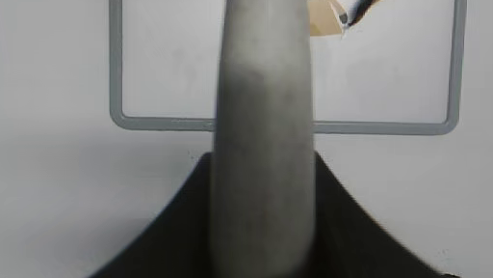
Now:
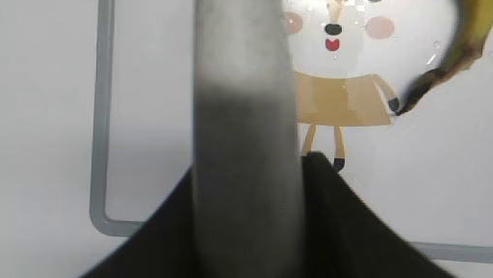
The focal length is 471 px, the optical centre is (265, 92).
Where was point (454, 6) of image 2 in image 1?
out of view
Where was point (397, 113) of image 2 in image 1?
[348, 24]
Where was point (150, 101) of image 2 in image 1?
[154, 23]
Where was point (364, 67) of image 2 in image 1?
out of view
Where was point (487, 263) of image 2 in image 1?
[414, 136]
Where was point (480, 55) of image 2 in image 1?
out of view
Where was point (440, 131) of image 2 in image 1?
[378, 37]
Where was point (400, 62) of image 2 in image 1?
out of view
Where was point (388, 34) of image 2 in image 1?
out of view
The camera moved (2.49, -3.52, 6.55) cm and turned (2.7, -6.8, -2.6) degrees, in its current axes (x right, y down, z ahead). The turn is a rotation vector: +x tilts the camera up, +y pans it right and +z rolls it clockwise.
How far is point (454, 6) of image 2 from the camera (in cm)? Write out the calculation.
Match in image 1: out of view, so can't triangulate
Depth by eye ~ 22.1 cm
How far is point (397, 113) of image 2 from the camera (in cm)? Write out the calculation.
Match in image 1: (348, 24)
Lens distortion: small
With the camera's turn undone = (348, 24) rotated by (-2.7, 6.8, 2.6) degrees = (409, 50)
Disparity in y = 50 - 113 = -63 px
Pixels from centre = 50 - 92 = -42 px
Depth = (focal length * move down - pixels from centre * move ahead) / disparity = (471 * (-3.52) - (-42) * 6.55) / (-63) = (-1657.92 - (-275.1)) / (-63) = -1382.82 / (-63) = 21.9 cm
